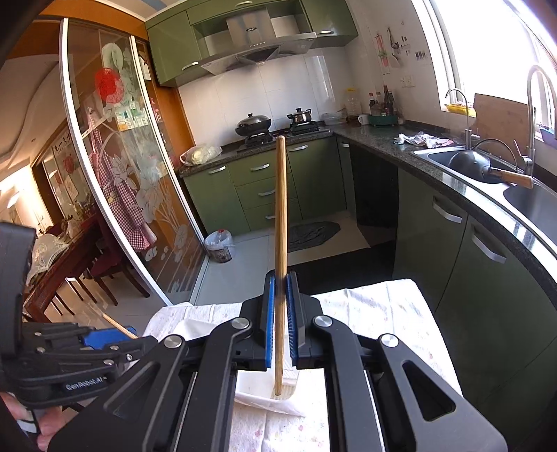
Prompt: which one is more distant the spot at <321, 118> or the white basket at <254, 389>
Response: spot at <321, 118>

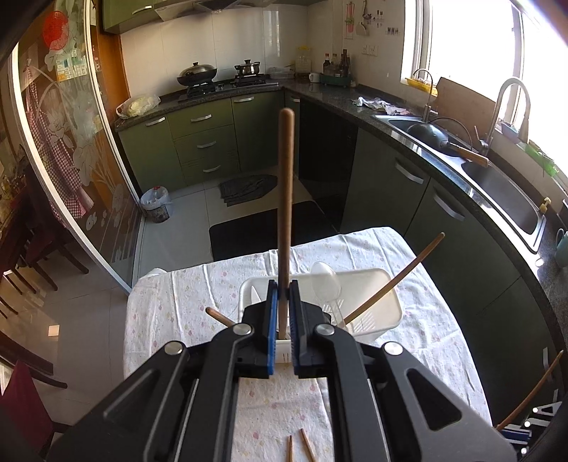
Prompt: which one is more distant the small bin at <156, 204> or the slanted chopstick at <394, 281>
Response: small bin

